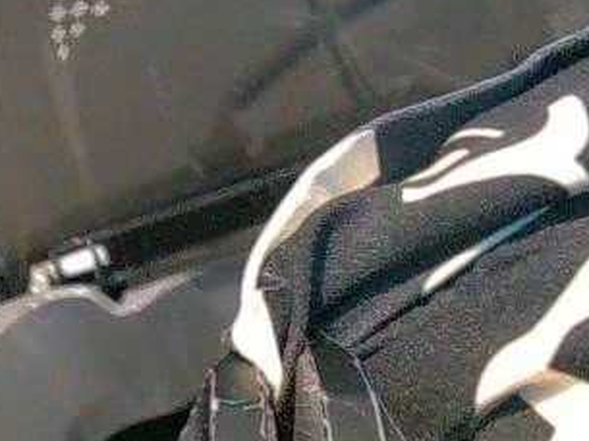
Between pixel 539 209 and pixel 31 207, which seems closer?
pixel 539 209

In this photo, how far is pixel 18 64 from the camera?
0.39 meters

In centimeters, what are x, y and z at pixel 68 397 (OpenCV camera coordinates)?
(-11.2, 8.7, 37.0)

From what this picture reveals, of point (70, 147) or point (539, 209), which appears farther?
point (70, 147)

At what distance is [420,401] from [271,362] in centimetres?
2.2

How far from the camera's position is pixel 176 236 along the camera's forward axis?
40.3cm

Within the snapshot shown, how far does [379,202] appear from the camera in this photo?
113 mm

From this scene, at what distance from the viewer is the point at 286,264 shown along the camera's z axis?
10.8cm

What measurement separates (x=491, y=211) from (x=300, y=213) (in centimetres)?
2.6

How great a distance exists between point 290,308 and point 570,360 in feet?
0.11

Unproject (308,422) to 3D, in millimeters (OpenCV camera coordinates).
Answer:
(1, 22, 87)

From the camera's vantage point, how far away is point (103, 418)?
1.252 feet

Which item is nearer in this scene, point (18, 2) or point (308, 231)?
point (308, 231)

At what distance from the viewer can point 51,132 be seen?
1.298 ft

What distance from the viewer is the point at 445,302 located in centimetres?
10.8

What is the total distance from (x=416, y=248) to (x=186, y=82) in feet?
1.00

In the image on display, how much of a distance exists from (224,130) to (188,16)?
0.196 feet

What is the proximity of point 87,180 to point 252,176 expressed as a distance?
0.287ft

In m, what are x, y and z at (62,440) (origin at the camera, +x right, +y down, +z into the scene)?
(-0.112, 0.106, 0.359)

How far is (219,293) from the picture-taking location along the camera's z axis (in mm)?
393

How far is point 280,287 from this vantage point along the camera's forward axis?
106mm
